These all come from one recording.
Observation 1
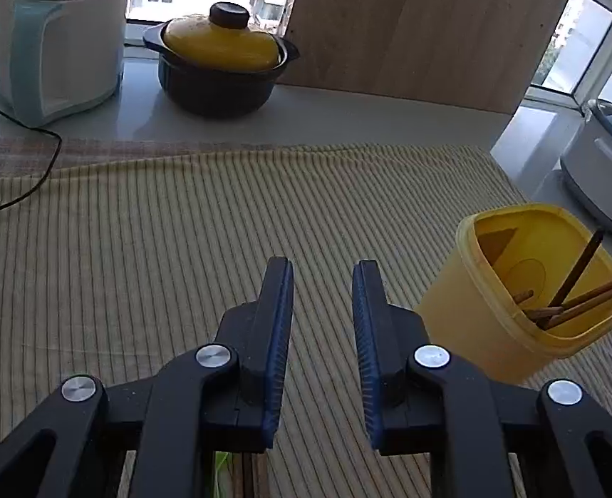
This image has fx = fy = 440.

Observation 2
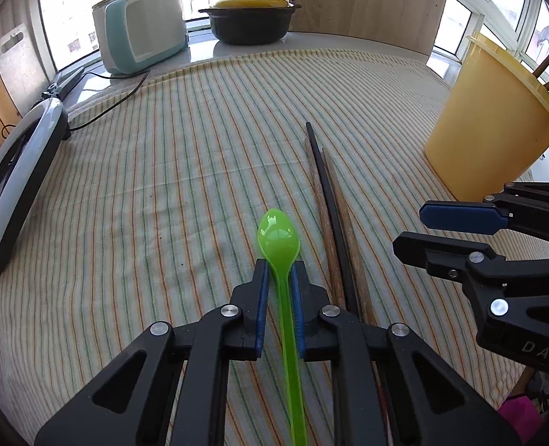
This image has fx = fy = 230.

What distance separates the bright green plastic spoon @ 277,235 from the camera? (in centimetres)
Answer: 12.5
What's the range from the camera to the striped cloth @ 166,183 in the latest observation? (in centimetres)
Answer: 15.1
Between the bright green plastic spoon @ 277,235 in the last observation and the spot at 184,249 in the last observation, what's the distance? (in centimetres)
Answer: 5.7
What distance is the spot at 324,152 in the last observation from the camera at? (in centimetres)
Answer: 17.6
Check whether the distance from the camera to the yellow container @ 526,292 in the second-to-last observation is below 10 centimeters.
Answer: No
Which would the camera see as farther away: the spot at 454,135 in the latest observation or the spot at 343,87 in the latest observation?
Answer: spot at 343,87 in the latest observation
